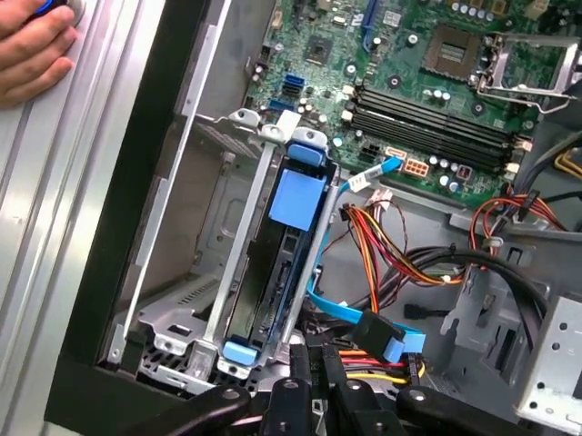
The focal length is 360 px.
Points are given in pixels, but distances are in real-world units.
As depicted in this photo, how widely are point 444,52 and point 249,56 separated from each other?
16.8 centimetres

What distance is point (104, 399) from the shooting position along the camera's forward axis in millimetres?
174

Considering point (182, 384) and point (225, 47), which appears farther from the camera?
point (225, 47)

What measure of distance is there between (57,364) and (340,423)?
14.8cm

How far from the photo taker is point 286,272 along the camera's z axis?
18.8 cm

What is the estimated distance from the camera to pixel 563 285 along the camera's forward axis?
0.707 ft

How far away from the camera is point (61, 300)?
0.360 metres

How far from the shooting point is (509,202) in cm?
28.0

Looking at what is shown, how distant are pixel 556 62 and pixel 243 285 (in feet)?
1.055

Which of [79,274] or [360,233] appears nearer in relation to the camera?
[360,233]

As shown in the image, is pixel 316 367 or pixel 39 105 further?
pixel 39 105

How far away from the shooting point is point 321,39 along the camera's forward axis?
0.315m

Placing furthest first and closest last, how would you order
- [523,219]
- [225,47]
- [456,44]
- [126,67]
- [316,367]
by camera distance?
[126,67] → [456,44] → [523,219] → [225,47] → [316,367]

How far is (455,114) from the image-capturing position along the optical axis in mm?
303

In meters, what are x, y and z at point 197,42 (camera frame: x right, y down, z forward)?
(-0.044, -0.085, 0.168)

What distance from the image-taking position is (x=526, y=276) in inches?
9.18

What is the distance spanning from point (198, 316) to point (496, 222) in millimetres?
247

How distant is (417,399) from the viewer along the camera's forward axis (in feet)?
0.337

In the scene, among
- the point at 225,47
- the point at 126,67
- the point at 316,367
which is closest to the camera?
the point at 316,367

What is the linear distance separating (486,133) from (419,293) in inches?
5.95

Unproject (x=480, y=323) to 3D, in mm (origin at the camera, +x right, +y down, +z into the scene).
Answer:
(144, 77, 272)

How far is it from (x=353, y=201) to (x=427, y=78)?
0.124 meters

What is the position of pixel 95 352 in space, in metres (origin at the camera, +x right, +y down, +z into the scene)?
(-0.095, 0.063, 0.173)
